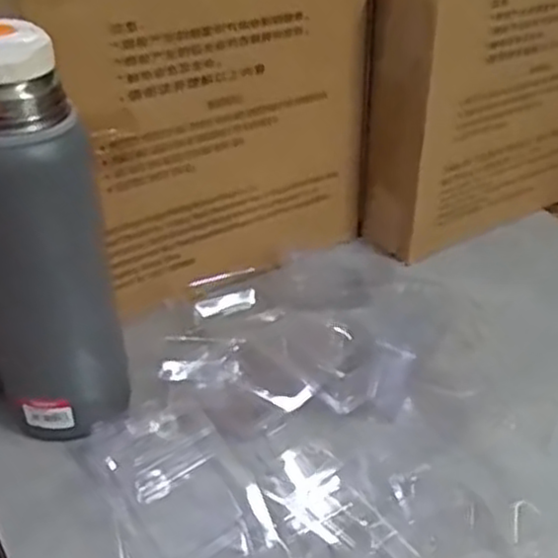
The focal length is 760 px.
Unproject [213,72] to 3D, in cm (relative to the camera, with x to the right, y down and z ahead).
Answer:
(-4.7, -15.3, 58.3)

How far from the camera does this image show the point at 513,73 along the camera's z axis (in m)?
0.674

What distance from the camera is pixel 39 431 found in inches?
20.85

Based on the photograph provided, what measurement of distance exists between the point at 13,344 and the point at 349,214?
32.9 cm

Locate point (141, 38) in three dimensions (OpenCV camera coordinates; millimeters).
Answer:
(-93, -166, 547)

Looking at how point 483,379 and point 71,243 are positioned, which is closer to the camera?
point 71,243

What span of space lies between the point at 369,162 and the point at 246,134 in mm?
136

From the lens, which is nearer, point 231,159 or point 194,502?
point 194,502

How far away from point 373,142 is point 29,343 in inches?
13.59

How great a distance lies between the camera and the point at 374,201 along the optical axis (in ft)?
2.389

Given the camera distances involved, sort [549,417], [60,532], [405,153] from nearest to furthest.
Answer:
1. [60,532]
2. [549,417]
3. [405,153]

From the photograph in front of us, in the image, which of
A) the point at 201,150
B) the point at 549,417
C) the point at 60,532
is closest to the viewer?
the point at 60,532

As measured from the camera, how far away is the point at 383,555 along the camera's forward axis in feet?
1.459

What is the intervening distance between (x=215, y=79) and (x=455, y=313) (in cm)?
26.7

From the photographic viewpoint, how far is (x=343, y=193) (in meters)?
0.717

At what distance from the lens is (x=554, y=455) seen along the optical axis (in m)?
0.513

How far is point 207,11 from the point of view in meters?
0.569

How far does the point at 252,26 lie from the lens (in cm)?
58.7

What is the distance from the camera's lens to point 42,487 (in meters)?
0.500

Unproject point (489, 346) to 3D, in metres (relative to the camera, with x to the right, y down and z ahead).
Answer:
(0.171, 0.054, 0.600)

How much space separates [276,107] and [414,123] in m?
0.119

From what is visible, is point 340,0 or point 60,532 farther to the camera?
point 340,0

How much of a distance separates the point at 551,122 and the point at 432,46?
21.0 cm
